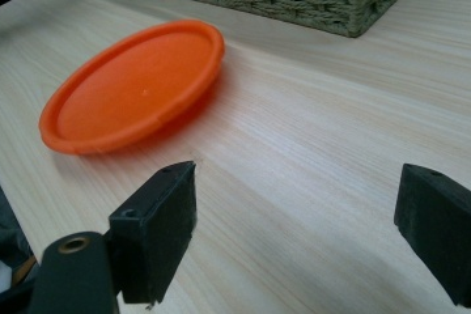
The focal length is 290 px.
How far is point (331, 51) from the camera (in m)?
0.21
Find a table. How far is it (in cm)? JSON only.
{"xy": [356, 131], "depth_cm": 16.4}
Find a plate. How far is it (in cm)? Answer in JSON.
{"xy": [134, 84], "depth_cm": 23.9}
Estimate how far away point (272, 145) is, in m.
0.17
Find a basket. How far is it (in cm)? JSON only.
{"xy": [312, 13], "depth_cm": 22.6}
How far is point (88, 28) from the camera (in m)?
0.35
